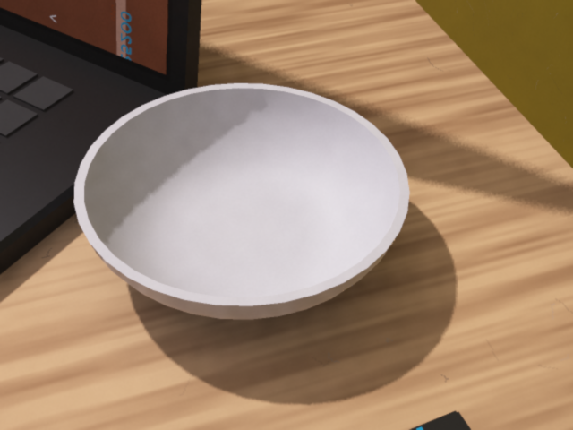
- Range to the bowl at pixel (242, 199)? Use a full sentence.
- Measured from the camera, the bowl at pixel (242, 199) is 28.4 cm away.
- From the camera, how far is the spot at pixel (308, 331)? Use a full sentence.
- The range from the camera to the spot at pixel (308, 331) is 24.8 cm.
- Camera-wise, the spot at pixel (39, 231) or the spot at pixel (69, 101), which is closer? Use a full sentence.
- Out of the spot at pixel (39, 231) and the spot at pixel (69, 101), closest to the camera is the spot at pixel (39, 231).
- For the spot at pixel (141, 283) and the spot at pixel (3, 12), which is farther from the camera? Use a full sentence.
- Checking the spot at pixel (141, 283) against the spot at pixel (3, 12), the farther from the camera turns out to be the spot at pixel (3, 12).
- Looking at this photo, what's the depth of the spot at pixel (380, 164)? Use a full sentence.
- The spot at pixel (380, 164) sits 27.1 cm from the camera.
- Depth reading at the spot at pixel (106, 237)? Use a full sentence.
- The camera is separated from the spot at pixel (106, 237) by 24.9 cm.
